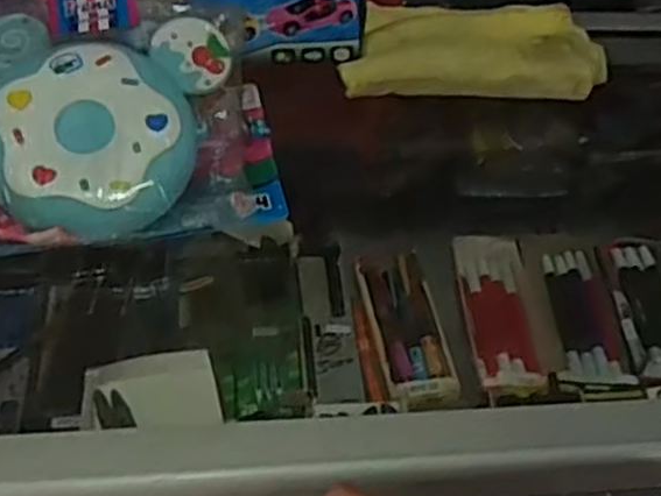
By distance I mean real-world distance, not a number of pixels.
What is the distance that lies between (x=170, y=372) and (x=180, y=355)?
0.014 metres

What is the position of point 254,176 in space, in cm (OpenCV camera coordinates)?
(-4.5, -4.3, 49.7)

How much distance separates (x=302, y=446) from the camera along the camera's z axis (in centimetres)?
37.9

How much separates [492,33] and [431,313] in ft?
0.786

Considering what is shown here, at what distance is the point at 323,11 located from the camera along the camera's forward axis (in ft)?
1.656

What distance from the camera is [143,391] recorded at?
1.856 feet

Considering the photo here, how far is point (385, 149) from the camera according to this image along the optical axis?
5.351ft

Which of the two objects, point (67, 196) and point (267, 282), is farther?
point (267, 282)

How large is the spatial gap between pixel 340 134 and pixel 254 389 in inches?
41.06

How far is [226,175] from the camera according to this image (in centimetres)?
45.7

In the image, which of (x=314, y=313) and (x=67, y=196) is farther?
(x=314, y=313)

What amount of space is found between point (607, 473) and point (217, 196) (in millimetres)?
240

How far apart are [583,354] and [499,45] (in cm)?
27.8

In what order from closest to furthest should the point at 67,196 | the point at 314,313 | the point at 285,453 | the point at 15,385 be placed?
the point at 285,453, the point at 67,196, the point at 15,385, the point at 314,313

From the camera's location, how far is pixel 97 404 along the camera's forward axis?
0.561 meters

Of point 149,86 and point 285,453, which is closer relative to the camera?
point 285,453

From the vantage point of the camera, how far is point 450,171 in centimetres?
164.8

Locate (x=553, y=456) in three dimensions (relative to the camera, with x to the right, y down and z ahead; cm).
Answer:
(10.0, 9.4, 37.6)

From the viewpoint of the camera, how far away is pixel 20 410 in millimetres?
605

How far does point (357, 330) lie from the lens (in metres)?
0.669

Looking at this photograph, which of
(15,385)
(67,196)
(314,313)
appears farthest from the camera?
(314,313)

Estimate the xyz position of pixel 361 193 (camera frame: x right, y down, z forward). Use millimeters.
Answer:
(64, -110, 1675)

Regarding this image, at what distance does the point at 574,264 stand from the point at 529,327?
8.3cm
